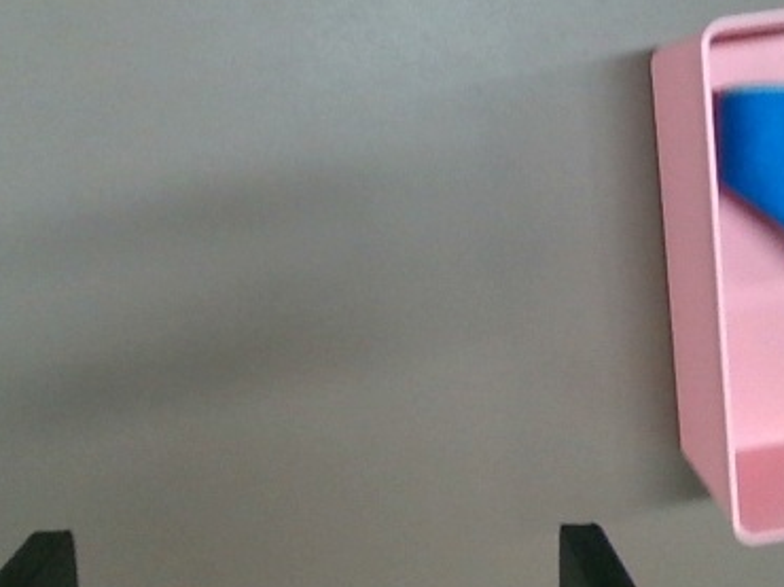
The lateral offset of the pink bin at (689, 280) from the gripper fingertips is 22.1 centimetres right.
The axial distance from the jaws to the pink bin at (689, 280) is 37.5 centimetres.
